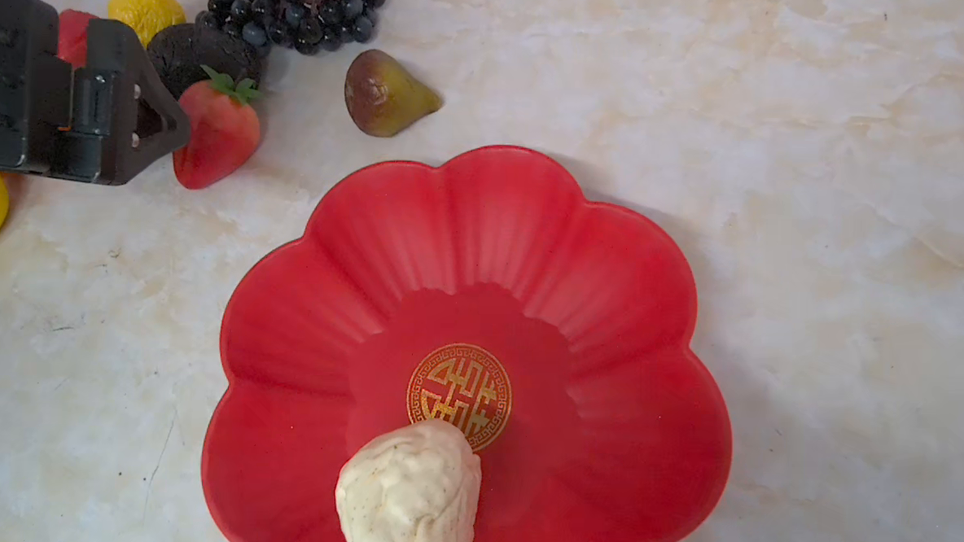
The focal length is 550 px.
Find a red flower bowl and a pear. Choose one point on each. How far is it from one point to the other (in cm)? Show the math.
Red flower bowl: at (472, 298), depth: about 33.7 cm
Pear: at (391, 98), depth: about 36.7 cm
Gap across the image: about 13.5 cm
Depth gap = 36.7 - 33.7 = 3.0 cm
Distance = sqrt(gap across the image^2 + depth gap^2) = sqrt(13.5^2 + 3.0^2) = 13.8 cm
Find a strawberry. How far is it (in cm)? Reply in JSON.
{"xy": [217, 101], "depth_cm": 38.1}
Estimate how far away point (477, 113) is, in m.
0.398
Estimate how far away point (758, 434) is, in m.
0.280
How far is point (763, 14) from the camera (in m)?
0.388
